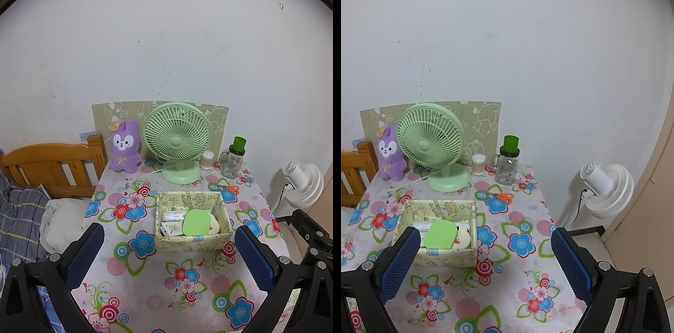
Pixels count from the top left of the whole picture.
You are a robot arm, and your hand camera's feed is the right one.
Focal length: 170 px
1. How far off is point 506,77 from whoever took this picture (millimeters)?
Maybe 586 millimeters.
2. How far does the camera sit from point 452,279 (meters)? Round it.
Point 452,279 sits about 0.34 meters away.
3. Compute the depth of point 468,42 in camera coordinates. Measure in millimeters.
Roughly 483 millimeters from the viewpoint.
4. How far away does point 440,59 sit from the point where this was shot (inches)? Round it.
I'd estimate 20 inches.
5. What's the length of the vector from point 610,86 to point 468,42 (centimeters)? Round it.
Roughly 64 centimeters.
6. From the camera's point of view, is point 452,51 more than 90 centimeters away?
No
